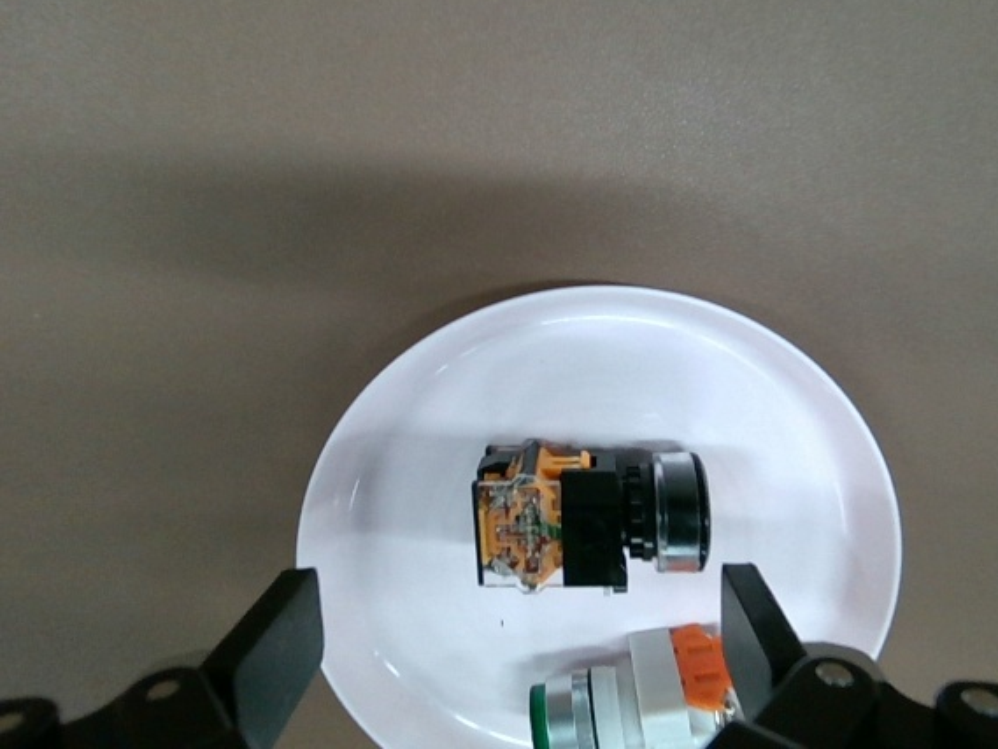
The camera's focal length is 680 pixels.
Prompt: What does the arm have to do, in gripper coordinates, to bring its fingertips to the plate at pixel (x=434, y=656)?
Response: left 3.3 centimetres; down 5.8 centimetres; forward 5.9 centimetres

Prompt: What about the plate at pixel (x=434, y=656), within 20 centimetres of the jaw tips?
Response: yes

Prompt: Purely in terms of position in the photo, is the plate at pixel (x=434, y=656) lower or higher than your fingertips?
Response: lower

